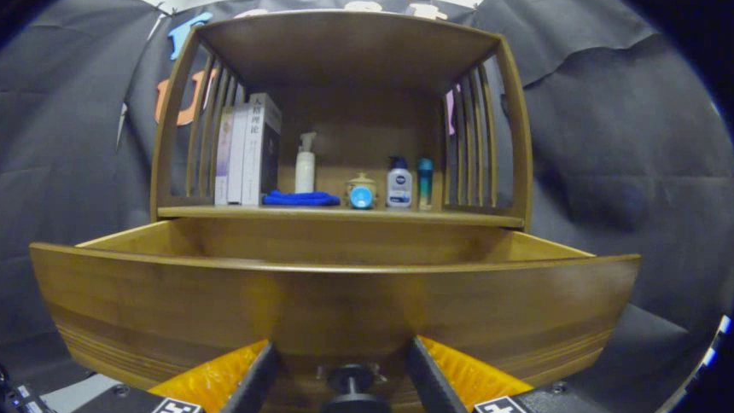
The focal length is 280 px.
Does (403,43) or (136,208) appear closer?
(403,43)

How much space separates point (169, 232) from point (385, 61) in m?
0.550

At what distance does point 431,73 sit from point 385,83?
4.99 inches

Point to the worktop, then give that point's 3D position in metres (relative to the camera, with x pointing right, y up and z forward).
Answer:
(456, 217), at (0.120, -0.014, 0.357)

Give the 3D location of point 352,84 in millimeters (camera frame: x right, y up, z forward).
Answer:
(-31, 363, 641)

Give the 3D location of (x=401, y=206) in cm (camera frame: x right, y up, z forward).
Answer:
(8.2, 0.2, 65.3)

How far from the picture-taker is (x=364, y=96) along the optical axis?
2.238 feet

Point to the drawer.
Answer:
[335,312]

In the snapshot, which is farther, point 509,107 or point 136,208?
point 136,208

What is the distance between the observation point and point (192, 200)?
1.372ft

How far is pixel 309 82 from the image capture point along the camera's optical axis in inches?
24.46

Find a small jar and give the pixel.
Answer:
(362, 194)

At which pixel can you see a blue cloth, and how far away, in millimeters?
[299, 198], 538 millimeters

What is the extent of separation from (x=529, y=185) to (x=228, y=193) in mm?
537

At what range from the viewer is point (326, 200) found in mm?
545

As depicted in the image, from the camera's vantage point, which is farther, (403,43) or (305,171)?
(305,171)

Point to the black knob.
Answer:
(353, 408)

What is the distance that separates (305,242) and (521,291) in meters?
0.299

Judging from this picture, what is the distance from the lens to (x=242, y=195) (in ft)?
1.665

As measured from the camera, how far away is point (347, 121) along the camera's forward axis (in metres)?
0.680

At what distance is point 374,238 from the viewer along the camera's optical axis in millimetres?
388

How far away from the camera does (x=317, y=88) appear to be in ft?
2.175

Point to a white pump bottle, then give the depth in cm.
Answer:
(305, 165), 62.7 cm
